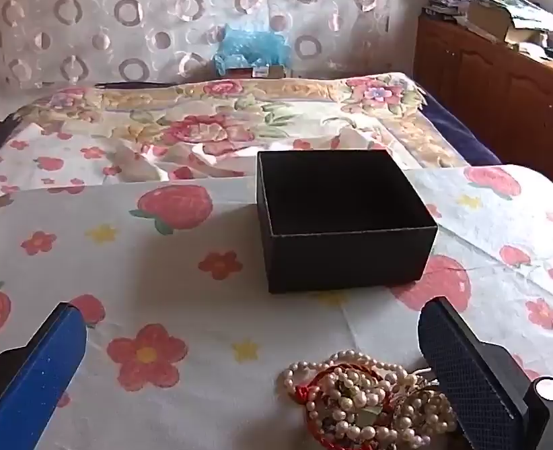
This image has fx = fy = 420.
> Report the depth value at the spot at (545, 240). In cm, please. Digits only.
36.7
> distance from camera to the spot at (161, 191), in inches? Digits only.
16.3
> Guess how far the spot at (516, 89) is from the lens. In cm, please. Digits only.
145.8
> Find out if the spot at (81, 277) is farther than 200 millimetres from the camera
Yep
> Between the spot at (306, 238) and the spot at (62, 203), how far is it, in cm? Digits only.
26.7
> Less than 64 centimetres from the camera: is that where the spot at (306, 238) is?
Yep
